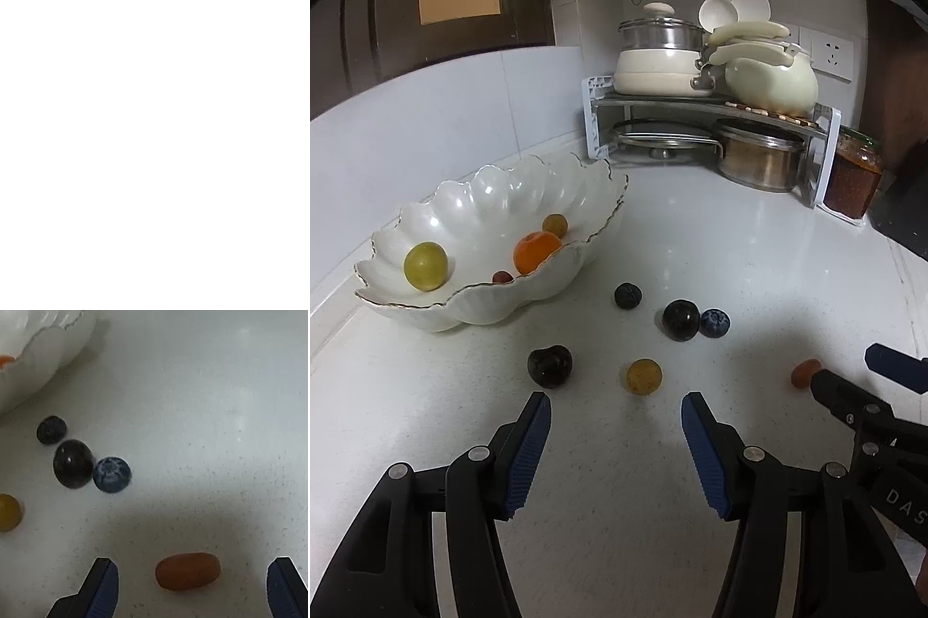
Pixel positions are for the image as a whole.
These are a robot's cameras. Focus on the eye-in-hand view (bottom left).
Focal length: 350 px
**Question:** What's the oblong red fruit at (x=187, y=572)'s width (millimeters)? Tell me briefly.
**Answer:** Best guess: 18 mm.

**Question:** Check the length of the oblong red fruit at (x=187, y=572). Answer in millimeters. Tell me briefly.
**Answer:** It's about 30 mm long.

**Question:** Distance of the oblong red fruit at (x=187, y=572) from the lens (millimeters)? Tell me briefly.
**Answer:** 155 mm, roughly.

